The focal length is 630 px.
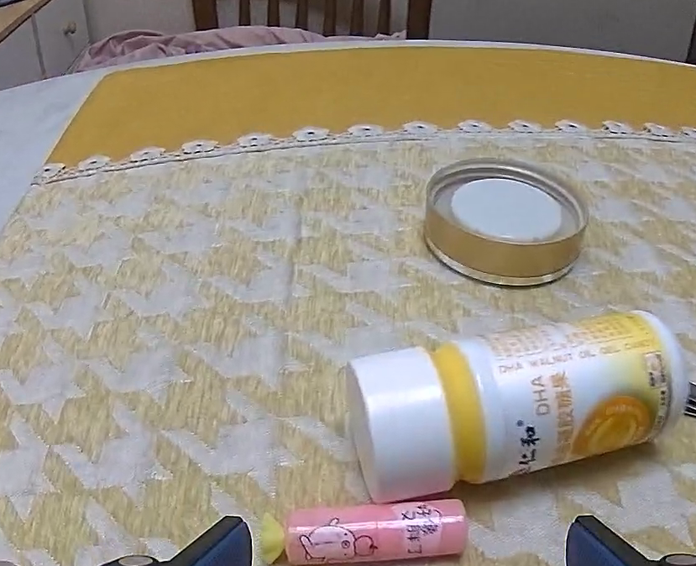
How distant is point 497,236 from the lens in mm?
269

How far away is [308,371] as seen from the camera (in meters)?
0.235

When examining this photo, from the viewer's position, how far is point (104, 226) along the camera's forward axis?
321 mm

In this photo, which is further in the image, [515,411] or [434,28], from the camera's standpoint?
[434,28]

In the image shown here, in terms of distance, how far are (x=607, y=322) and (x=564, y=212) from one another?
108mm

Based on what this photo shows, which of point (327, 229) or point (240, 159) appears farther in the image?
point (240, 159)

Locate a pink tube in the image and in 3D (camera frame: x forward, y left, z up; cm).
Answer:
[374, 531], at (16.6, -0.7, -6.9)

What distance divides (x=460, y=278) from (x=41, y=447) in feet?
0.617

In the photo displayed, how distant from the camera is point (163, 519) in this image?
0.186 metres

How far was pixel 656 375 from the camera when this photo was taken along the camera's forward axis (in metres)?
0.174

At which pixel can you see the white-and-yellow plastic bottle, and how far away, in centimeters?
(513,405), 16.9 centimeters

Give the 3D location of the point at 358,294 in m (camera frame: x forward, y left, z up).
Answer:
(0.269, -0.005, -0.005)

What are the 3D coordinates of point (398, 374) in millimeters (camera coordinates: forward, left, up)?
(173, -14, -25)

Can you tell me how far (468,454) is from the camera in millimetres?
168

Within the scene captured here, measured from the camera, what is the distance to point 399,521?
167 millimetres

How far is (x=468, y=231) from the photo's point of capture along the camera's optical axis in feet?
0.880

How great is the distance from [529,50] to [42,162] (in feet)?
1.354

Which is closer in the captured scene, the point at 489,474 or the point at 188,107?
the point at 489,474

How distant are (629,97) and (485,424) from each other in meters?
0.397
